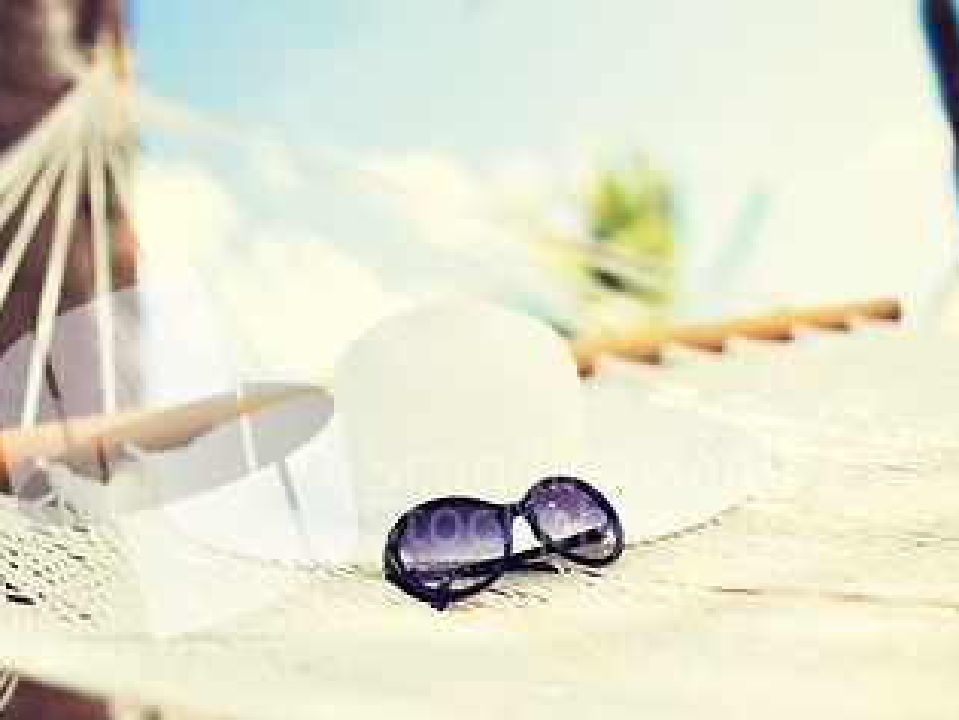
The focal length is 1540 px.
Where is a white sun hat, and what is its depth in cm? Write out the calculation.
Location: (450, 445)
Opposite edges: (147, 469), (754, 438)
Apparent size = √((754 − 147)² + (469 − 438)²) = 608 px
Physical size ≈ 39.0 cm
Distance from the camera = focal length × physical size / apparent size = 1540 × 39.0 / 608 = 98.8 cm
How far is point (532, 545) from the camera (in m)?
0.909
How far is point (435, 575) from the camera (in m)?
0.870
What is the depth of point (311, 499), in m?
1.031
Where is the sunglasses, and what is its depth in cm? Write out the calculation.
Location: (487, 539)
Opposite edges: (386, 563), (614, 514)
Apparent size = √((614 − 386)² + (563 − 514)²) = 233 px
Physical size ≈ 13.3 cm
Distance from the camera = focal length × physical size / apparent size = 1540 × 13.3 / 233 = 87.9 cm
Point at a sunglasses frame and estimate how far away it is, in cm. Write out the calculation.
Location: (505, 539)
Opposite edges: (386, 566), (617, 514)
Apparent size = √((617 − 386)² + (566 − 514)²) = 237 px
Physical size ≈ 13.4 cm
Distance from the camera = focal length × physical size / apparent size = 1540 × 13.4 / 237 = 87.1 cm
